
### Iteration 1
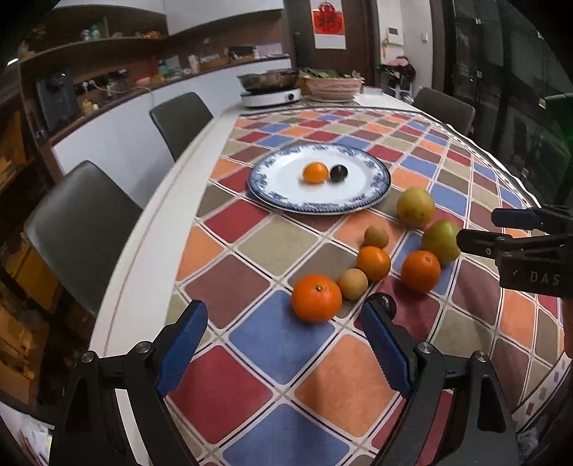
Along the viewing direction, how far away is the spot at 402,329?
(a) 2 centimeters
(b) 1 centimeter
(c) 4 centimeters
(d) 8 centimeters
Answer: (d)
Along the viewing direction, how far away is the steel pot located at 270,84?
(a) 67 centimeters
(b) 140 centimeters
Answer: (a)

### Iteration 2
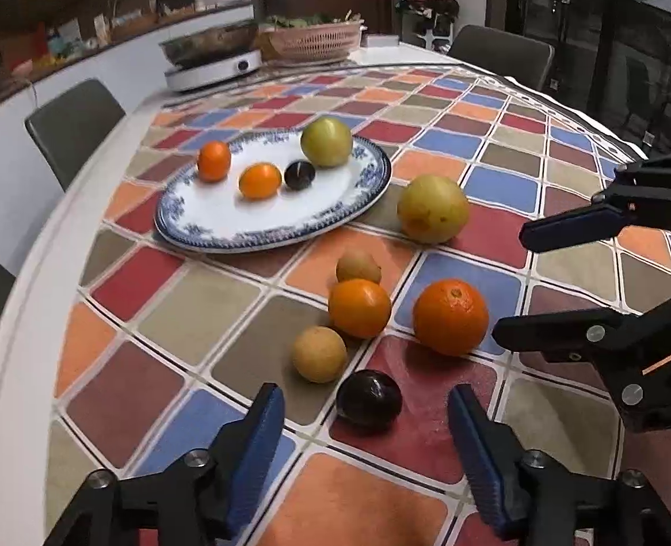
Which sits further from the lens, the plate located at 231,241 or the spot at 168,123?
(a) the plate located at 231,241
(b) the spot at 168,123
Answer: (b)
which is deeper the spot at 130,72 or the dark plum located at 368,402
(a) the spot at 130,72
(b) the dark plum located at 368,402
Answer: (a)

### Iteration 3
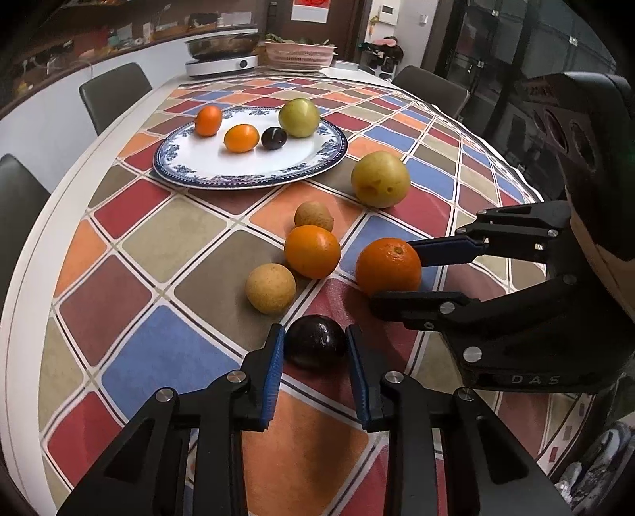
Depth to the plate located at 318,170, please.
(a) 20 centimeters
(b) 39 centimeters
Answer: (a)
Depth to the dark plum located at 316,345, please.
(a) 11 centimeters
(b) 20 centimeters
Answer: (a)
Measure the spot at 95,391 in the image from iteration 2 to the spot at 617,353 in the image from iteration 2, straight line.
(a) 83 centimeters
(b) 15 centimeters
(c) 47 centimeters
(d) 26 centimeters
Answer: (d)
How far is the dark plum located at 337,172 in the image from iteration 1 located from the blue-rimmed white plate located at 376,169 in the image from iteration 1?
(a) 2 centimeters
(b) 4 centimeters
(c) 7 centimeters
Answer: (c)
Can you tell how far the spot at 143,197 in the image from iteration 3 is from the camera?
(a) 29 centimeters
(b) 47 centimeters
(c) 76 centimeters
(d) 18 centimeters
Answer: (d)
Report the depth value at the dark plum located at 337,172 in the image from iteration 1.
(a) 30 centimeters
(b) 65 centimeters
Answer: (a)
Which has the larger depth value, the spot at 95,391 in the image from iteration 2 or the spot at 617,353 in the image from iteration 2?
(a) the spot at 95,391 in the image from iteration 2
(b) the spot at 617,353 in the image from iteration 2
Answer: (a)
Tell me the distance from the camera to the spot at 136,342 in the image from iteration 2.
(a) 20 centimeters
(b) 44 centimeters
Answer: (a)
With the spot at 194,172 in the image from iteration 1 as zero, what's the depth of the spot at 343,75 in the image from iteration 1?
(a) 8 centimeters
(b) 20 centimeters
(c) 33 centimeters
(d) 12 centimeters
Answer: (c)
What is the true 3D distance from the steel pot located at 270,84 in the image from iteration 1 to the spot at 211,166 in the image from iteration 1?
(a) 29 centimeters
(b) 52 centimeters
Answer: (b)
